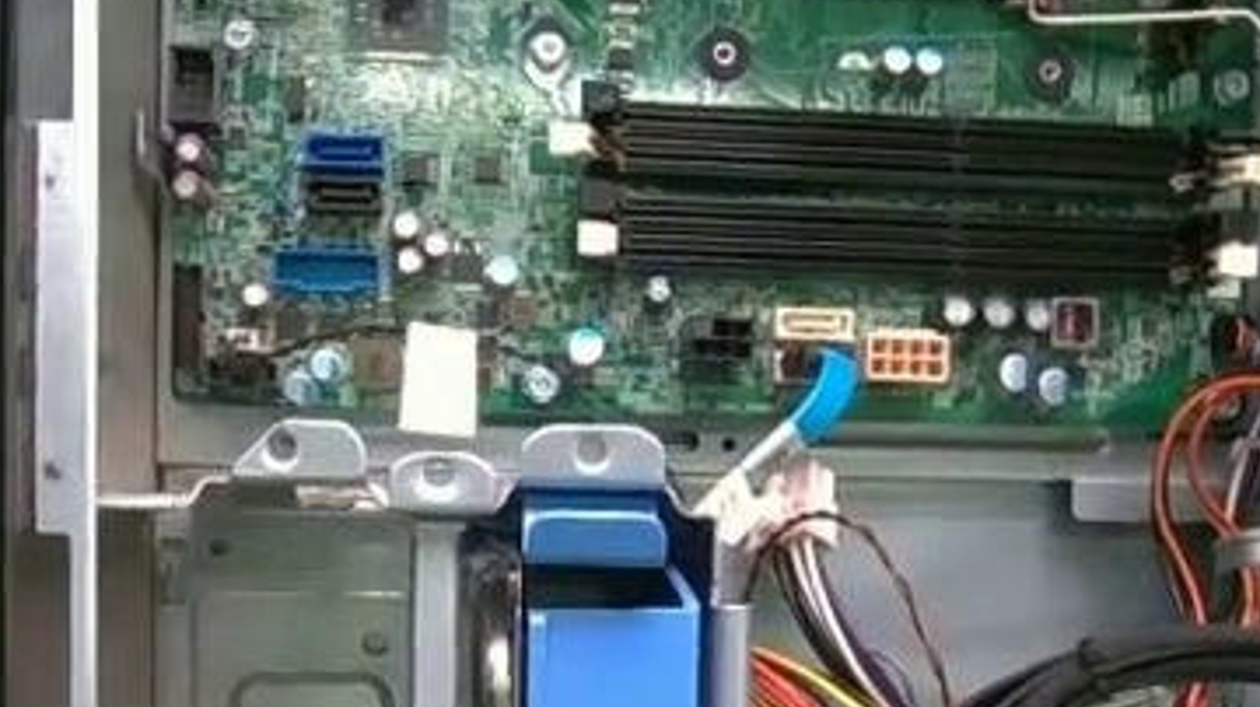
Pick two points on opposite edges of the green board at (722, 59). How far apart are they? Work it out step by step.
Physical span ~ 23.3 cm
Edges: (215, 59), (1251, 59)
Span in pixels = 1251 - 215 = 1036 px
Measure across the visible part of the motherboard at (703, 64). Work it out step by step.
Physical span ~ 24.2 cm
Edges: (169, 64), (1251, 64)
Span in pixels = 1251 - 169 = 1082 px
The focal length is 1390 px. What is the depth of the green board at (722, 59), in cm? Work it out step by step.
Distance from the camera = focal length * physical span / span in pixels = 1390 * 23.3 / 1036 = 31.3 cm
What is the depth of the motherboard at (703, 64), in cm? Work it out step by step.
Distance from the camera = focal length * physical span / span in pixels = 1390 * 24.2 / 1082 = 31.1 cm
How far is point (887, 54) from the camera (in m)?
0.299
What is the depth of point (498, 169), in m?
0.299
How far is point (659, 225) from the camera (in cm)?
29.9
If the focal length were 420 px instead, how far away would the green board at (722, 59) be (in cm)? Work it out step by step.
Distance from the camera = focal length * physical span / span in pixels = 420 * 23.3 / 1036 = 9.4 cm
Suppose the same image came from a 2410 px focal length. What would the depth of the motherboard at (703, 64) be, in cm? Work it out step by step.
Distance from the camera = focal length * physical span / span in pixels = 2410 * 24.2 / 1082 = 53.9 cm
